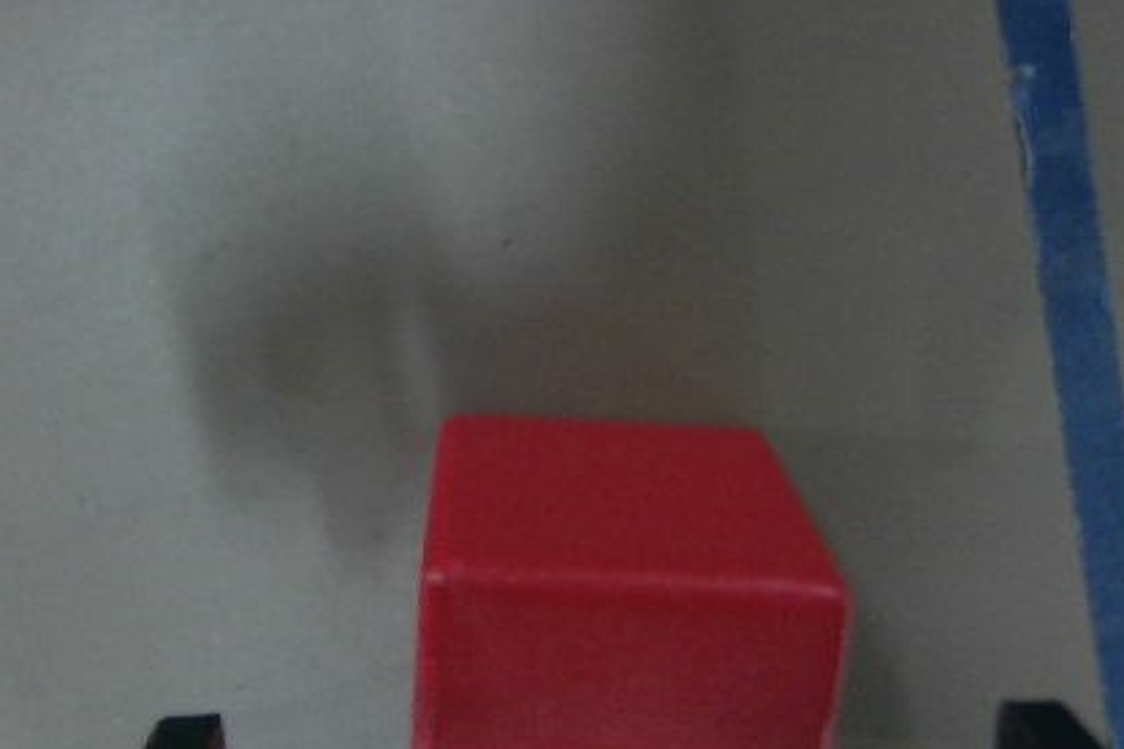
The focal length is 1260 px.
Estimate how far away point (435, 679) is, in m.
0.139
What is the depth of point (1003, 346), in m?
0.182
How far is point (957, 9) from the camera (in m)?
0.168
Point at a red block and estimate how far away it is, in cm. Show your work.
Pixel: (633, 611)
Endpoints: (419, 669), (834, 689)
Apparent span = √((834 − 419)² + (689 − 669)²) = 415 px
True span ≈ 4.6 cm
Distance from the camera = focal length × true span ÷ apparent span = 1260 × 4.6 ÷ 415 = 14.0 cm
